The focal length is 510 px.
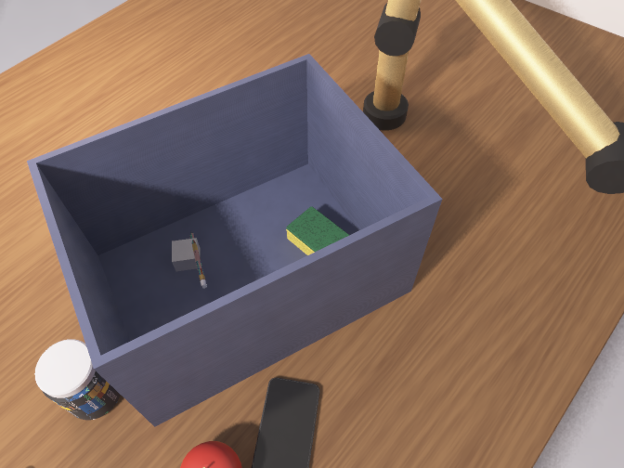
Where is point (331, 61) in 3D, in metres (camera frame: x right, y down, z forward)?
(0.039, -0.355, 1.053)

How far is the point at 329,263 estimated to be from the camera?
1.806ft

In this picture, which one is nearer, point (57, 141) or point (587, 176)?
point (587, 176)

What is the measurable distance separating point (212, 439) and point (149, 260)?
292 millimetres

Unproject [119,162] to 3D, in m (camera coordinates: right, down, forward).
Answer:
(-0.259, -0.097, 0.674)

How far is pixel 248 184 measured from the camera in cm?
85.0

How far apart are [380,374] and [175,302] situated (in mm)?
310

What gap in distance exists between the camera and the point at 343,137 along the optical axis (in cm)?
71.7

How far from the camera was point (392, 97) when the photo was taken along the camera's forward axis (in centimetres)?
89.6

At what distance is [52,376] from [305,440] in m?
0.31

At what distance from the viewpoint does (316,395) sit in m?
0.66

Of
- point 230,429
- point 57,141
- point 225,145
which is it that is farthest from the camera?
point 57,141

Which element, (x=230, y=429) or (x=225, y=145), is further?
(x=225, y=145)

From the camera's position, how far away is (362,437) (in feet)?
2.11

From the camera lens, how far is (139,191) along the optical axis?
0.73 meters

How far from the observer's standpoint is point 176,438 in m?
0.64

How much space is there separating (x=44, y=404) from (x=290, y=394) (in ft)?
1.08

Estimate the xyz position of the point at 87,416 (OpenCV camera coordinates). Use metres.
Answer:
(-0.284, 0.231, 0.633)

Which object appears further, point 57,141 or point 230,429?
point 57,141

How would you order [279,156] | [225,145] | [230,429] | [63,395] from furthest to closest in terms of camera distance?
[279,156] → [225,145] → [230,429] → [63,395]

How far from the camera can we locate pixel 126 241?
800 millimetres

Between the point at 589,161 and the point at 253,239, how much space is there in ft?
1.55

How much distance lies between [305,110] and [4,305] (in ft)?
1.78
